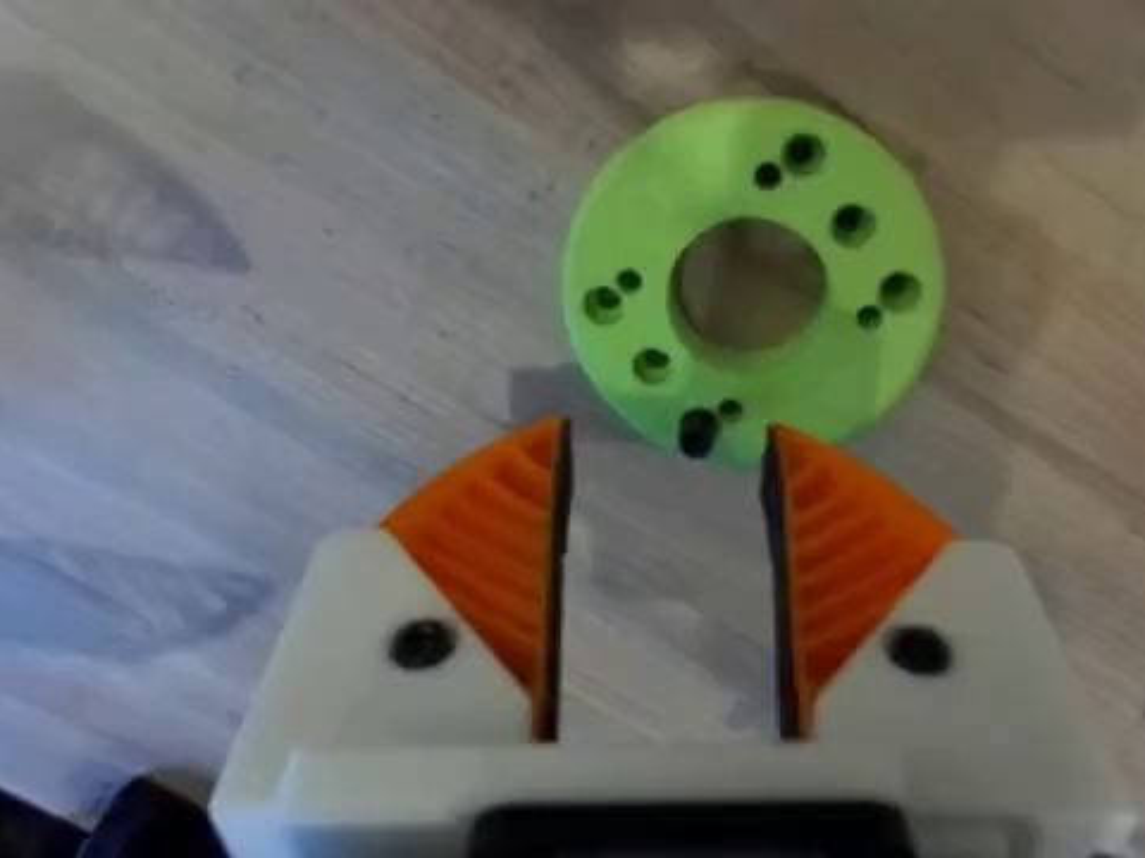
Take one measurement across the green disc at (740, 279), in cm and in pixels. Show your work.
Physical size ≈ 8.6 cm
Opposite edges: (569, 327), (932, 226)
Size in the image = √((932 - 569)² + (327 - 226)²) = 377 px
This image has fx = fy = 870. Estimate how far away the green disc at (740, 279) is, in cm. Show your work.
Distance = focal length · physical size / size in the image = 870 · 8.6 / 377 = 19.8 cm
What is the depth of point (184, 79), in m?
0.214
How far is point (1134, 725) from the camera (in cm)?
26.4
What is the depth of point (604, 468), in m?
0.245
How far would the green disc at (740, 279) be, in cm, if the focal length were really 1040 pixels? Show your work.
Distance = focal length · physical size / size in the image = 1040 · 8.6 / 377 = 23.7 cm
